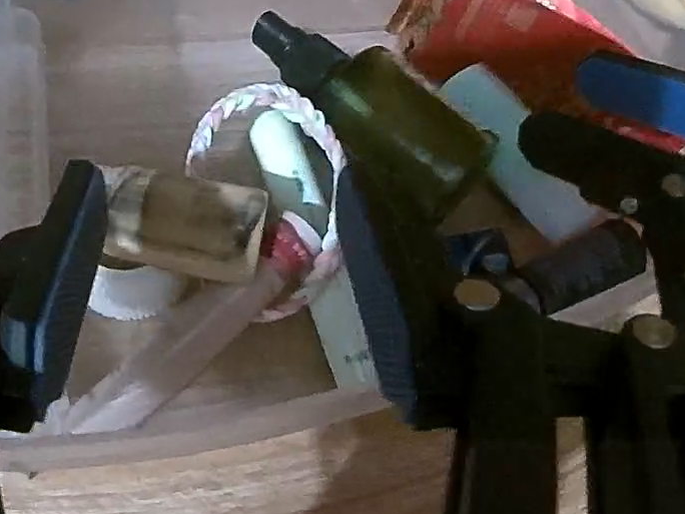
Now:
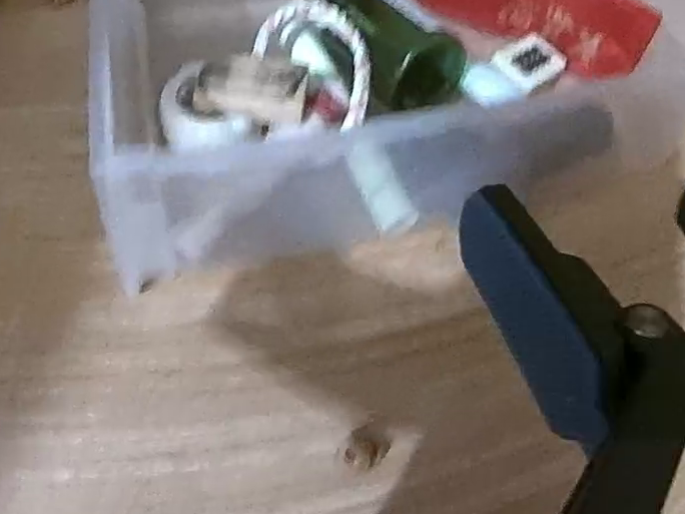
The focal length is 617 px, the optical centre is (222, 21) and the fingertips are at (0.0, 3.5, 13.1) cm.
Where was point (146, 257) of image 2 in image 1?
[34, 439]
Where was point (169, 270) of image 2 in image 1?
[66, 454]
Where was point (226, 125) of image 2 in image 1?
[146, 284]
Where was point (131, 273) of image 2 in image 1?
[13, 456]
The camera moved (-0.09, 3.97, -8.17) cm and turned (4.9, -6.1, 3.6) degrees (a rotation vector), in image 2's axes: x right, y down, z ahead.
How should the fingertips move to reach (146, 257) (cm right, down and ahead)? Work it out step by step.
Same point in image 1: (34, 439)
Lens distortion: too large to triangulate
Estimated depth ≈ 18.8 cm
Right of the camera ≈ -2.5 cm
Down from the camera ≈ 7.6 cm
From the fingertips = (right, down, depth) − fingertips = (-2.5, 7.6, 18.8) − (0.0, 3.5, 13.1) = (-2.5, 4.1, 5.7) cm
Would closing now pinch that exact spot? no
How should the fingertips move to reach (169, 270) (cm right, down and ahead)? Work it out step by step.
Same point in image 1: (66, 454)
Lens distortion: too large to triangulate
Estimated depth ≈ 20.0 cm
Right of the camera ≈ -1.8 cm
Down from the camera ≈ 8.6 cm
From the fingertips = (right, down, depth) − fingertips = (-1.8, 8.6, 20.0) − (0.0, 3.5, 13.1) = (-1.8, 5.1, 6.9) cm
Would closing now pinch that exact spot? no
